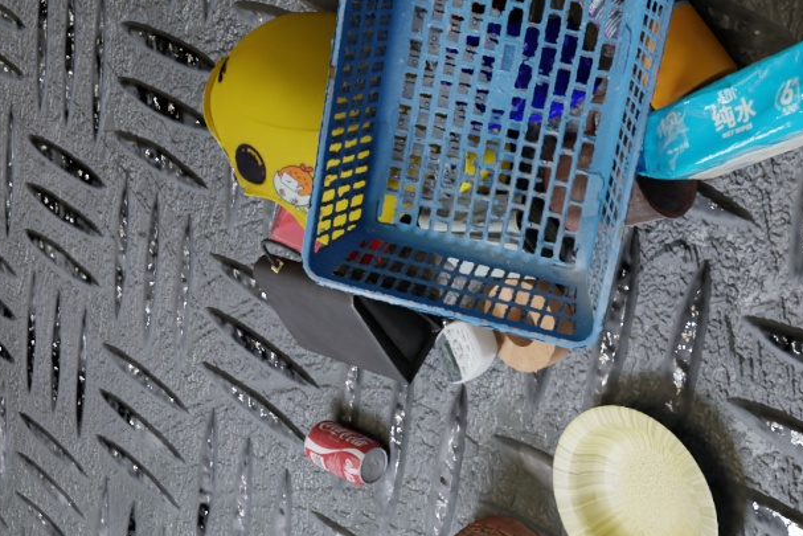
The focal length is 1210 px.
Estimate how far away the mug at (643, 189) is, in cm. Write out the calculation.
Edge pixels: (576, 174), (689, 209)
True size ≈ 10.4 cm
Apparent size = √((689 - 576)² + (209 - 174)²) = 118 px
Depth = focal length × true size / apparent size = 1210 × 10.4 / 118 = 106.6 cm
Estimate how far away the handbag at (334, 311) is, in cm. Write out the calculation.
Edge pixels: (253, 271), (432, 347)
True size ≈ 20.8 cm
Apparent size = √((432 - 253)² + (347 - 271)²) = 194 px
Depth = focal length × true size / apparent size = 1210 × 20.8 / 194 = 129.7 cm
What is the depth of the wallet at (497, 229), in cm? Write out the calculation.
Edge pixels: (400, 215), (574, 260)
True size ≈ 17.4 cm
Apparent size = √((574 - 400)² + (260 - 215)²) = 180 px
Depth = focal length × true size / apparent size = 1210 × 17.4 / 180 = 117.0 cm
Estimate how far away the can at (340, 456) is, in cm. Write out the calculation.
Edge pixels: (307, 435), (385, 472)
True size ≈ 10.1 cm
Apparent size = √((385 - 307)² + (472 - 435)²) = 86 px
Depth = focal length × true size / apparent size = 1210 × 10.1 / 86 = 142.1 cm
